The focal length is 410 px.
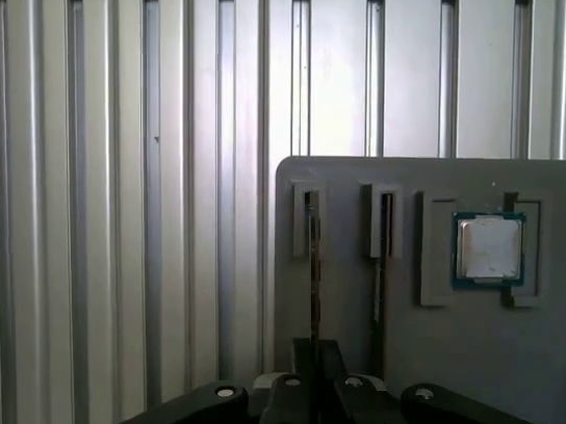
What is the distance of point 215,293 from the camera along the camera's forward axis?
0.218 meters

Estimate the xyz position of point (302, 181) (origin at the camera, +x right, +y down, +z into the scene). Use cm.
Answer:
(1.0, -1.5, 20.7)

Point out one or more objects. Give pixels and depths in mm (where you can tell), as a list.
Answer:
- ram (311, 263)
- grey holder plate (472, 354): 212 mm
- processor chip (487, 247): 199 mm

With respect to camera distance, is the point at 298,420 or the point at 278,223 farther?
the point at 278,223

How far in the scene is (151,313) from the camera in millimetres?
219

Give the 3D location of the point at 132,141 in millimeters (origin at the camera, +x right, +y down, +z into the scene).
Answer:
(-79, -37, 218)

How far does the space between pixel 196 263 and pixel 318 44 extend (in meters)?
0.133

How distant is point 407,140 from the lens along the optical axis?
0.218m

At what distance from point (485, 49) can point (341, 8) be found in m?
0.079

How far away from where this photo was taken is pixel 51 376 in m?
0.219

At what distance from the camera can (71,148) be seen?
218 millimetres

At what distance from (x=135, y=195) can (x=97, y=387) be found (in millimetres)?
106

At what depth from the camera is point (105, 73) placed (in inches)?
8.57

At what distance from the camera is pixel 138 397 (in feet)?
0.719

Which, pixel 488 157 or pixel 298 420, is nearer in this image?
pixel 298 420

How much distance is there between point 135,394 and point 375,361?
130 mm

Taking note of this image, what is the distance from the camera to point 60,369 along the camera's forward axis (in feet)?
0.718

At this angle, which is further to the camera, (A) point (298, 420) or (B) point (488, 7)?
(B) point (488, 7)
